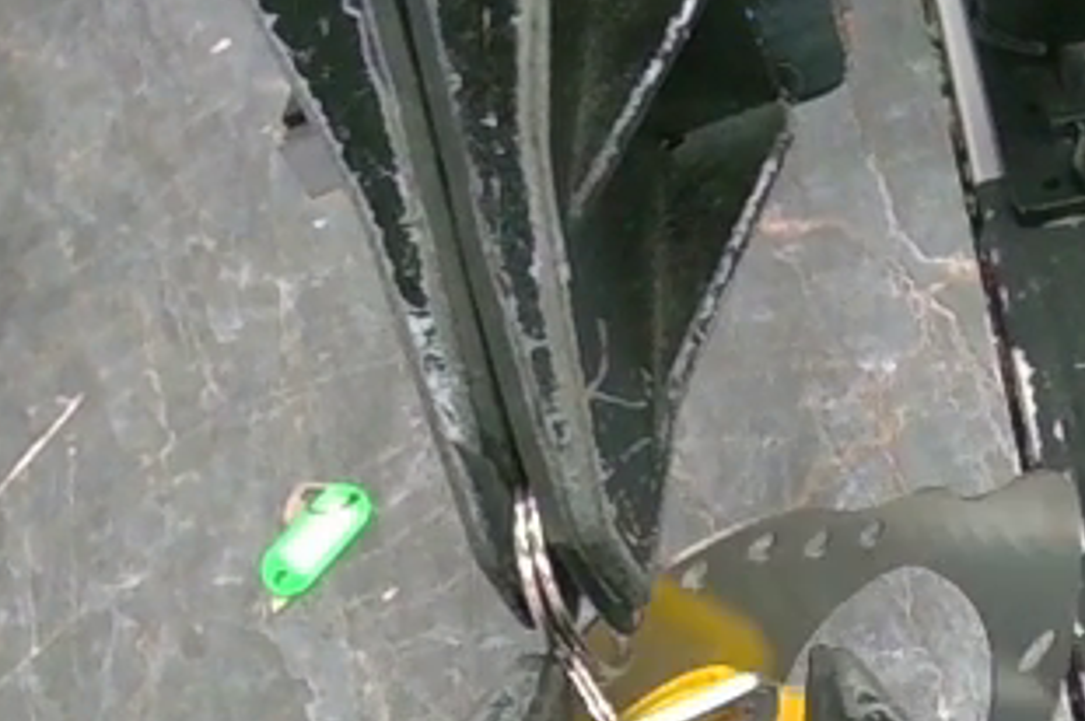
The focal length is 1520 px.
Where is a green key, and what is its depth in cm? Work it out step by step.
Position in the image: (316, 540)
Opposite edges: (270, 588), (358, 488)
Size in the image = sqrt((358 - 270)**2 + (588 - 488)**2) = 133 px
Actual size ~ 4.8 cm
Distance from the camera = focal length * actual size / size in the image = 1520 * 4.8 / 133 = 54.9 cm
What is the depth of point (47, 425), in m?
0.621
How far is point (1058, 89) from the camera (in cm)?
55.9
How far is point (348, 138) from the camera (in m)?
0.143
